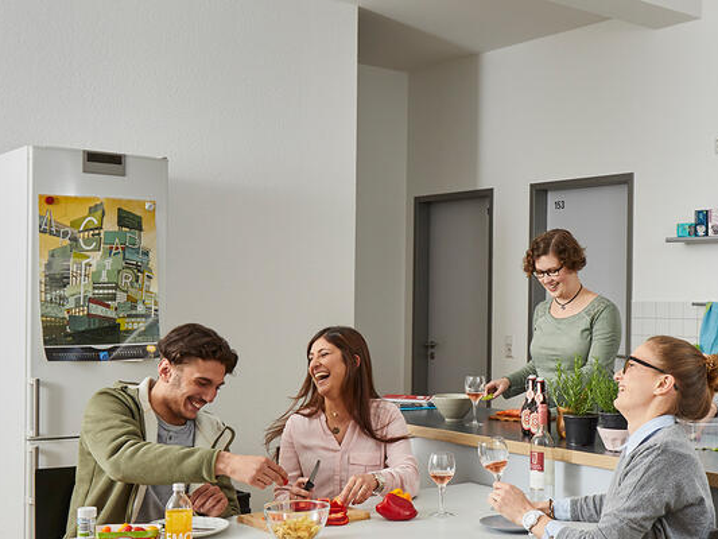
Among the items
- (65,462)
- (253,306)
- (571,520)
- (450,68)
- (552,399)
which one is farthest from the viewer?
(450,68)

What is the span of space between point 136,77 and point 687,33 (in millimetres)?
2711

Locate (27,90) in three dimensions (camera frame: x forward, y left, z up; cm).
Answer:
(472, 139, 76)

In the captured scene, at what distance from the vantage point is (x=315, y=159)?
18.1 ft

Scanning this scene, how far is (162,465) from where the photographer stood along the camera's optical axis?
2578 mm

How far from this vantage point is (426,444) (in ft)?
11.5

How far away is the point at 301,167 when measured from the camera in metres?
5.46

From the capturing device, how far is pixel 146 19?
504 centimetres

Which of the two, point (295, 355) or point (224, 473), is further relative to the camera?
point (295, 355)

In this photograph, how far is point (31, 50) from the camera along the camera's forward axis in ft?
15.5

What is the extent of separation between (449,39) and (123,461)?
4.24m

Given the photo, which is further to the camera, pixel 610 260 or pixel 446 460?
pixel 610 260

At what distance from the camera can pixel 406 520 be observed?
8.69 ft

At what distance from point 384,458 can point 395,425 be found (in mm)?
104

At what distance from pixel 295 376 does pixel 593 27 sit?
254 centimetres

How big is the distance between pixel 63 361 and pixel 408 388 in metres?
3.20

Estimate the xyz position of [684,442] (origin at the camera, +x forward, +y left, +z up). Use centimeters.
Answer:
(217, -70, -37)

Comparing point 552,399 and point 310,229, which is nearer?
point 552,399

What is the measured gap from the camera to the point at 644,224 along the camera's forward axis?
539 cm

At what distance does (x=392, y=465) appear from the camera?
9.67 ft

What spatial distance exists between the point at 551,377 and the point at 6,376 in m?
2.23

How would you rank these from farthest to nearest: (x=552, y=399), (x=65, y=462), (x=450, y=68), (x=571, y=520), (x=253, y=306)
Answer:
1. (x=450, y=68)
2. (x=253, y=306)
3. (x=65, y=462)
4. (x=552, y=399)
5. (x=571, y=520)

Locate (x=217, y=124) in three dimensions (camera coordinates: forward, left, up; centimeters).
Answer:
(522, 67, 70)
